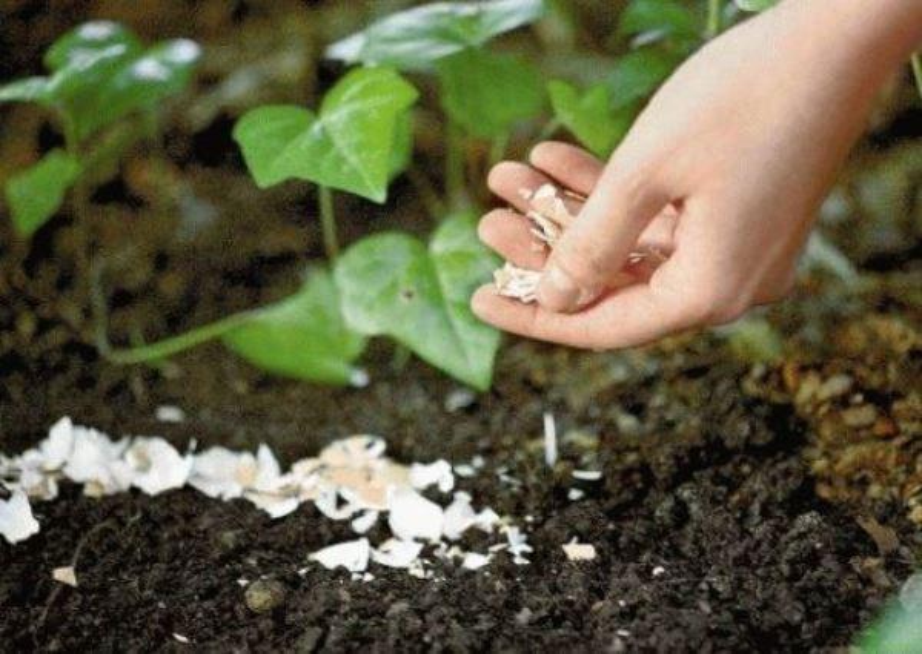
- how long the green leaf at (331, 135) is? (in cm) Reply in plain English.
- The length of the green leaf at (331, 135) is about 6.7cm.
